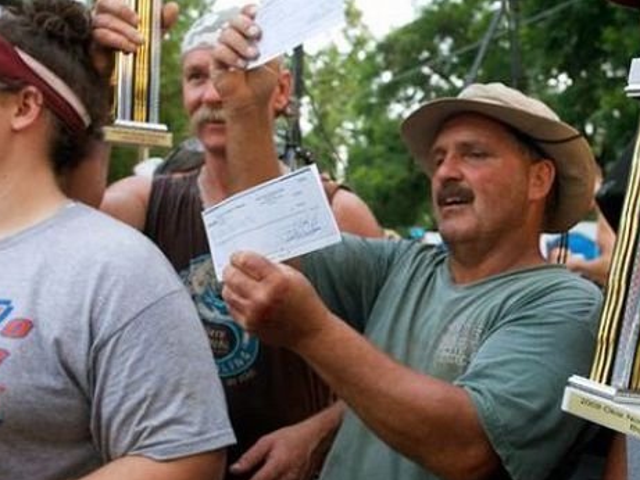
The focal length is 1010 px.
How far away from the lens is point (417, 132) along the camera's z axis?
9.02 ft

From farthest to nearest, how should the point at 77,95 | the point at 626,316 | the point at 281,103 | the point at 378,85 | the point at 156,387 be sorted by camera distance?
the point at 378,85, the point at 281,103, the point at 77,95, the point at 156,387, the point at 626,316

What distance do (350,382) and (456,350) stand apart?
380 millimetres

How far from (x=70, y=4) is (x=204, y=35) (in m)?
0.83

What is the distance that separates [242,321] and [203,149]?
1408 millimetres

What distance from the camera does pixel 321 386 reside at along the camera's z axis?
2922mm

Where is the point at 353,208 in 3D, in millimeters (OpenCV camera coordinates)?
(101, -94, 3052)

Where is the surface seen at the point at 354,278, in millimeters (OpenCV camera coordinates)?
(89, 97, 2569)

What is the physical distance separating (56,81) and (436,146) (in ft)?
3.30

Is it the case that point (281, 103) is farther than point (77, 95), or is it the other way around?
point (281, 103)

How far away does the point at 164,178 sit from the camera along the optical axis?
314cm

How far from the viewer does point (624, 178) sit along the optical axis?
4.25 metres

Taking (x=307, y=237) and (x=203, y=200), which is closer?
(x=307, y=237)

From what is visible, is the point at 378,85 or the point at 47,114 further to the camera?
the point at 378,85

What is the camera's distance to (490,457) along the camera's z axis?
1974mm

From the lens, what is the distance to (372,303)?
8.49 feet

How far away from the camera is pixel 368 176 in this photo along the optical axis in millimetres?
27592

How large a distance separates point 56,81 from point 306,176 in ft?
1.96

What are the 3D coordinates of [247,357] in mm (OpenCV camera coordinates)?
(-199, 324, 2800)

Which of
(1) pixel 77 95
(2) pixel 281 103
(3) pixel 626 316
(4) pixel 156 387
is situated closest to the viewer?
(3) pixel 626 316

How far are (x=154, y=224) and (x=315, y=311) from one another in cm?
121

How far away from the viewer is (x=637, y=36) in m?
13.9

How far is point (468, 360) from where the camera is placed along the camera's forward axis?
218 cm
